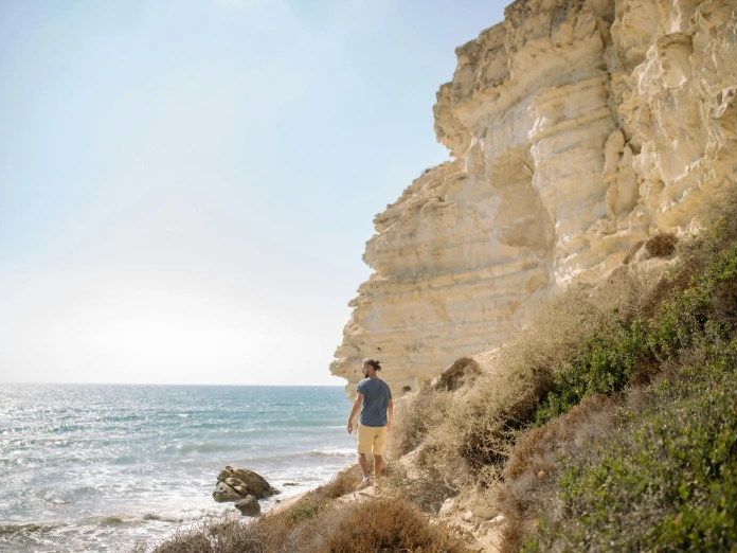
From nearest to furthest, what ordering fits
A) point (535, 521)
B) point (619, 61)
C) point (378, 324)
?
1. point (535, 521)
2. point (619, 61)
3. point (378, 324)

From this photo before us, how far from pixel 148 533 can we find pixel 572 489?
10409 millimetres

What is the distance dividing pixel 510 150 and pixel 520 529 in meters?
15.4

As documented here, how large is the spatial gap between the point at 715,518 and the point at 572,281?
469 inches

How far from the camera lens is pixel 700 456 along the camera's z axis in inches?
98.2

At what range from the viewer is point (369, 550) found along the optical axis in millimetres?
3522

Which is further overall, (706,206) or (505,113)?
(505,113)

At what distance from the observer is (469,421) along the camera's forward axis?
5544 mm

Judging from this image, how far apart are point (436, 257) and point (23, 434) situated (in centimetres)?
3094

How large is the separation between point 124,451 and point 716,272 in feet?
88.6

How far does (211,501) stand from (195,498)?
85 centimetres

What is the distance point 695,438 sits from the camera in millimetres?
2588

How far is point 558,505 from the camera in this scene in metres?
3.01

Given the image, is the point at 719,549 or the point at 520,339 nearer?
the point at 719,549

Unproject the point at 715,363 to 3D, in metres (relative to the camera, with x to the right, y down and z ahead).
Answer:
(2.67, 0.67, 3.62)

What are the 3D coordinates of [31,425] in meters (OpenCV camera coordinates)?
(-28.35, 12.51, 38.55)

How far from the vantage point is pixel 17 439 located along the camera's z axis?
28.8m

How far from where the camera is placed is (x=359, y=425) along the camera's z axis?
260 inches

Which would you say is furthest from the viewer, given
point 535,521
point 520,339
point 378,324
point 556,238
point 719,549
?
point 378,324

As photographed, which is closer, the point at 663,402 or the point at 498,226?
the point at 663,402

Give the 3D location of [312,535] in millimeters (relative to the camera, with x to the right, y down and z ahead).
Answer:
(-486, 2264, 4050)

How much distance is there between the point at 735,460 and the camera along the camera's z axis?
7.87 feet

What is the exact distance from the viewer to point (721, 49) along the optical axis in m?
8.60
